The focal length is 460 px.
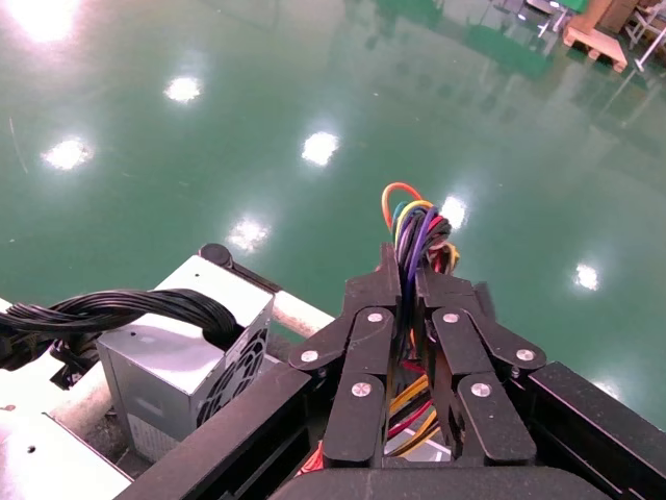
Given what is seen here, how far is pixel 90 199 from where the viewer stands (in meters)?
1.487

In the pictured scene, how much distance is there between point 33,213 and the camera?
1397 millimetres

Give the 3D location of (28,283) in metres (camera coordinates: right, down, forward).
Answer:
(-0.785, 0.089, 1.242)

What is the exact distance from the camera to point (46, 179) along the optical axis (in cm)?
149.3

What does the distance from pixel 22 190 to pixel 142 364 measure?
145.7 cm

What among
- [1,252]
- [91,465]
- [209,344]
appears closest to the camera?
[91,465]

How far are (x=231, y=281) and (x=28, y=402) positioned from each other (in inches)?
11.03

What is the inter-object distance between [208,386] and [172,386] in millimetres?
22

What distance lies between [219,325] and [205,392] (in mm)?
40

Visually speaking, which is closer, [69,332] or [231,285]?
[69,332]

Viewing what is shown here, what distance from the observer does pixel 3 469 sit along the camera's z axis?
207 mm

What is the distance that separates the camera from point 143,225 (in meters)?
1.478

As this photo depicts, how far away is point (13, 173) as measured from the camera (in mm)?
1471

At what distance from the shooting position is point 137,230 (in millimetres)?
1459

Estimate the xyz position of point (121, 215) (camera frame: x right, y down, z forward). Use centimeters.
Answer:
(-65.7, -10.8, 148.0)

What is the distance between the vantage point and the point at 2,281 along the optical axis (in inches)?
48.28

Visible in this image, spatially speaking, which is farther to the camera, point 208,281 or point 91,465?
point 208,281

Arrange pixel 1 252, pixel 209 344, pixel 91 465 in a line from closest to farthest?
pixel 91 465, pixel 209 344, pixel 1 252

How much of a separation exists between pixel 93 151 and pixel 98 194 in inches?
8.37

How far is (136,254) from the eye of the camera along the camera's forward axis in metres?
1.397

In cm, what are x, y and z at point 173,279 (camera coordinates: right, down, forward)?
(-9.9, 1.9, 29.4)

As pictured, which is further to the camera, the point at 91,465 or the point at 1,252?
the point at 1,252

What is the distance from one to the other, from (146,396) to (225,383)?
4.5cm
